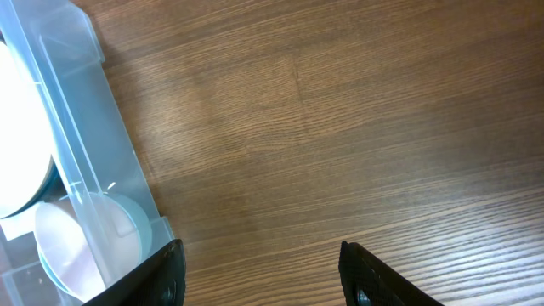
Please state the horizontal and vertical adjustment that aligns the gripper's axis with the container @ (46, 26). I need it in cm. 20.1 centimetres left and 7.2 centimetres up
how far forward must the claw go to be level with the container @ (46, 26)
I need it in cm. around 19.6 centimetres
